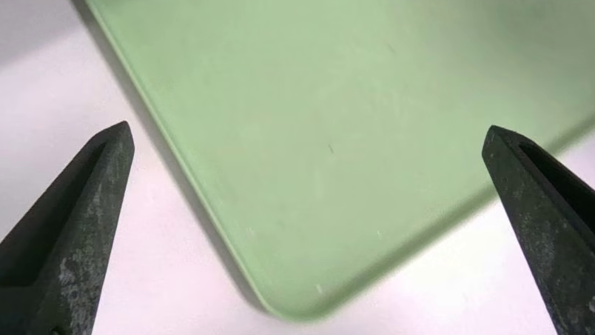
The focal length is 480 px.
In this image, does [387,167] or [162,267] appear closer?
[162,267]

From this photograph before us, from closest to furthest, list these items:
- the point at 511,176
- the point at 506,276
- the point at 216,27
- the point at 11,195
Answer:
the point at 511,176, the point at 11,195, the point at 216,27, the point at 506,276

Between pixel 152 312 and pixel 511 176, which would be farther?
pixel 152 312

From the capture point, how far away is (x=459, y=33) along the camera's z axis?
0.337 metres

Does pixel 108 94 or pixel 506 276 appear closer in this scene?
pixel 108 94

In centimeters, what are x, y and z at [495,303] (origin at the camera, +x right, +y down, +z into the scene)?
(13.9, 9.5, 34.4)

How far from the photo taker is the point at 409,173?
32.4 cm

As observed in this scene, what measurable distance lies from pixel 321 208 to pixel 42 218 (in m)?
0.232

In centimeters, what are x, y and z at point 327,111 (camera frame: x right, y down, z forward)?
(1.9, -3.6, 30.9)

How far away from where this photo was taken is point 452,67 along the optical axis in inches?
13.19

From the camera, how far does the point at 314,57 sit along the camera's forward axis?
0.306m

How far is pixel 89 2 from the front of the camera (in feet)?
0.870

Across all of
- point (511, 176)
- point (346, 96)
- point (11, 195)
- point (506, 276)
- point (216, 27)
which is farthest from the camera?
point (506, 276)

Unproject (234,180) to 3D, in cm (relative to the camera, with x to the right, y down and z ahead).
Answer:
(-3.9, 0.8, 29.1)

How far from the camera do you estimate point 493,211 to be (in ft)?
1.132

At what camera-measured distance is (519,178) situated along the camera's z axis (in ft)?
0.361

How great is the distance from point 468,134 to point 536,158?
237mm

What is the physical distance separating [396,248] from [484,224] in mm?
70

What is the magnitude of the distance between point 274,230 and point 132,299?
0.093m

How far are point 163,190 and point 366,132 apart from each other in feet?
0.442

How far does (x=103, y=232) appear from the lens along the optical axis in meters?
0.098

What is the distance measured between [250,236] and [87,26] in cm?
15.8

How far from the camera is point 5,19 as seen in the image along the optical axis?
10.15 inches
